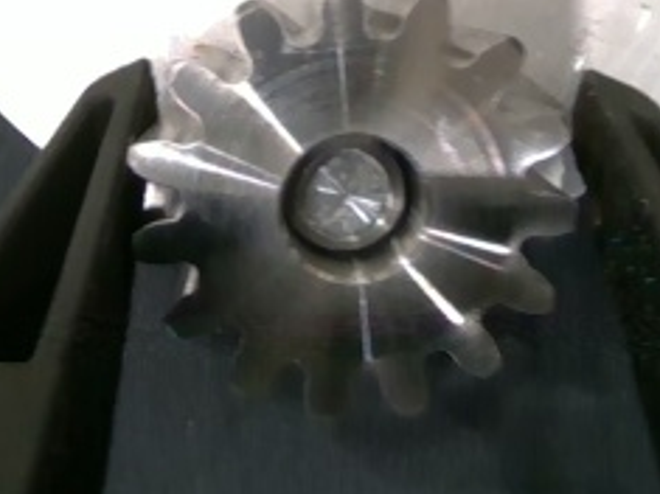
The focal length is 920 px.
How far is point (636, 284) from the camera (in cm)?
9.7
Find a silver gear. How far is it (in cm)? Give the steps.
Location: (355, 167)
Edges: (158, 195), (571, 195)
Apparent size = 571 - 158 = 413 px
Real size: about 4.6 cm
Distance from the camera = focal length * real size / apparent size = 920 * 4.6 / 413 = 10.2 cm
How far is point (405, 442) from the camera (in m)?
0.15
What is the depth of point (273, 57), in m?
0.10
